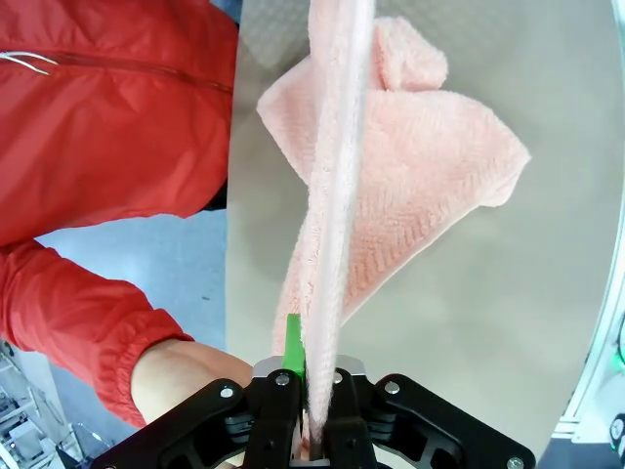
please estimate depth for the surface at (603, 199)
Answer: 36.4 centimeters or so.
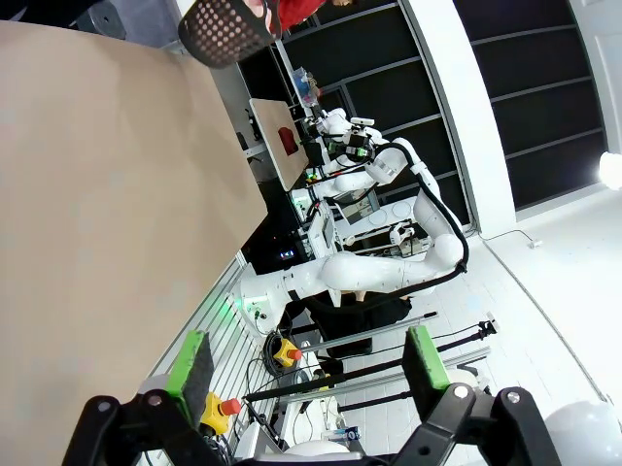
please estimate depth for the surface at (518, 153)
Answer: 446.8 centimeters or so.
